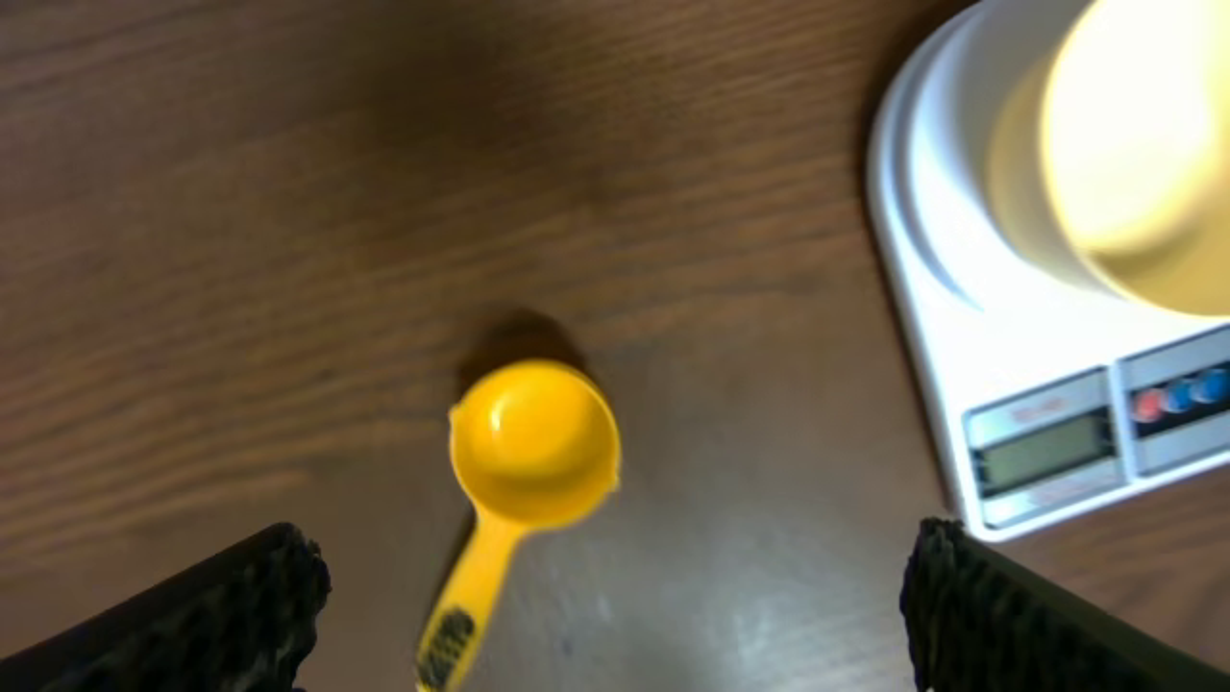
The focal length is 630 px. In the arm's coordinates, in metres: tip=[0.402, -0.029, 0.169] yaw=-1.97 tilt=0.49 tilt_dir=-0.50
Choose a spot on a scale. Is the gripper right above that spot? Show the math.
Scale: at (942, 387)
Where the gripper would land: (593, 439)
Offset right in the picture ≈ 0.145 m
Offset up in the picture ≈ 0.024 m
Picture right, in the arm's axes = (cos(yaw), sin(yaw)) = (cos(-1.97), sin(-1.97)) = (-0.389, -0.921)
Picture up, in the arm's axes = (-sin(yaw), cos(yaw)) = (0.921, -0.389)
Move = offset right · picture right + offset up · picture up = 0.145 · (-0.389, -0.921) + 0.024 · (0.921, -0.389) = (-0.034, -0.143) m
New position = tip + move = (0.402, -0.029) + (-0.034, -0.143) = (0.368, -0.172) m
Distance to move = √((-0.034)² + (-0.143)²) = 0.147 m
Lined up (within 0.02 m)? 0.147 ≥ 0.02, so no
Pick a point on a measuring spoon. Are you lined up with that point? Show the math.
Measuring spoon: at (535, 443)
Where the gripper would land: (593, 439)
Offset right in the picture ≈ -0.025 m
Offset up in the picture ≈ -0.002 m
Picture right, in the arm's axes = (cos(yaw), sin(yaw)) = (cos(-1.97), sin(-1.97)) = (-0.389, -0.921)
Picture up, in the arm's axes = (-sin(yaw), cos(yaw)) = (0.921, -0.389)
Move = offset right · picture right + offset up · picture up = -0.025 · (-0.389, -0.921) + (-0.002) · (0.921, -0.389) = (0.008, 0.024) m
New position = tip + move = (0.402, -0.029) + (0.008, 0.024) = (0.410, -0.005) m
Distance to move = √(0.008² + 0.024²) = 0.025 m
Lined up (within 0.02 m)? 0.025 ≥ 0.02, so no
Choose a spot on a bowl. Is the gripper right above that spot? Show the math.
Bowl: at (1154, 154)
Where the gripper would land: (593, 439)
Offset right in the picture ≈ 0.215 m
Offset up in the picture ≈ 0.116 m
Picture right, in the arm's axes = (cos(yaw), sin(yaw)) = (cos(-1.97), sin(-1.97)) = (-0.389, -0.921)
Picture up, in the arm's axes = (-sin(yaw), cos(yaw)) = (0.921, -0.389)
Move = offset right · picture right + offset up · picture up = 0.215 · (-0.389, -0.921) + 0.116 · (0.921, -0.389) = (0.023, -0.243) m
New position = tip + move = (0.402, -0.029) + (0.023, -0.243) = (0.425, -0.272) m
Distance to move = √(0.023² + (-0.243)²) = 0.244 m
Lined up (within 0.02 m)? 0.244 ≥ 0.02, so no
